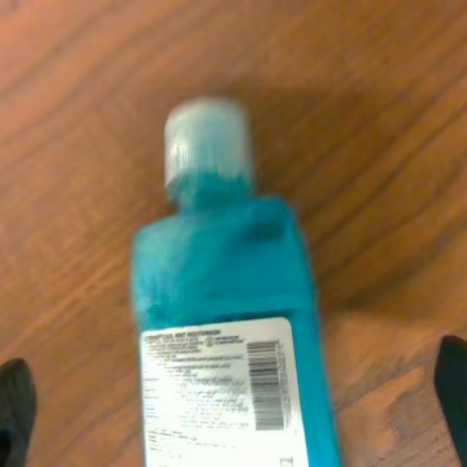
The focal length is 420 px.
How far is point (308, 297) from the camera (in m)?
0.139
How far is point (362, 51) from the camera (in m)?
0.179
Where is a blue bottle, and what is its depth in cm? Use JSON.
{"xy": [235, 393], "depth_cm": 13.1}
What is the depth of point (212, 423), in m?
0.131
